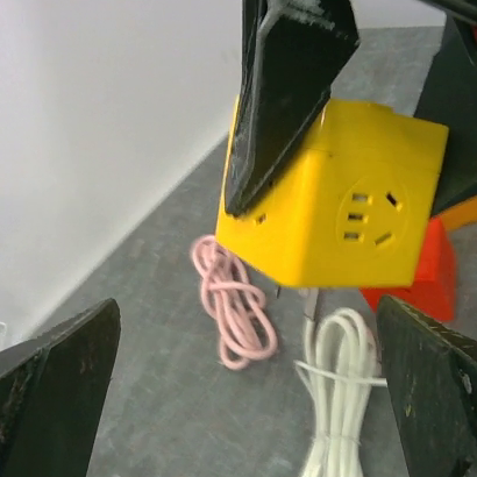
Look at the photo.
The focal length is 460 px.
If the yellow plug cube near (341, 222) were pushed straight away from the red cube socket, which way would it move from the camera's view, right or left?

left

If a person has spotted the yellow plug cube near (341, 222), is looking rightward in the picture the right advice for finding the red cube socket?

yes

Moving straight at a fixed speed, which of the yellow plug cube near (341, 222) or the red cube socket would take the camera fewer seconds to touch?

the yellow plug cube

